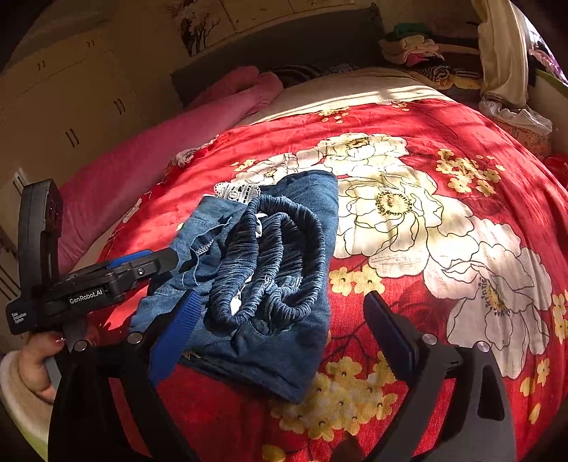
In this picture, how far from the camera is pixel x=241, y=358? Tell me briefly.

Pixel x=241, y=358 sits about 13.0 centimetres away.

Pixel x=109, y=284 — depth? Tell me briefly.

Maybe 10.7 centimetres.

Which of the two, pixel x=188, y=178 or pixel x=145, y=135, is further from the camera? Tell me briefly.

Pixel x=145, y=135 is further away.

Which has the lower depth value, pixel x=201, y=255 or pixel x=222, y=317? Tell me briefly.

Looks like pixel x=222, y=317.

Work out how far pixel x=373, y=278 is from the camera's viewpoint. Tell me briefly.

15.8 centimetres, roughly.

Calculate the distance from pixel x=188, y=178 to pixel x=201, y=255. Tell me briefly.

Around 35.2 centimetres.

Any idea how far pixel x=145, y=135 is from pixel x=241, y=358? Tell me briefly.

75.2 centimetres or so.

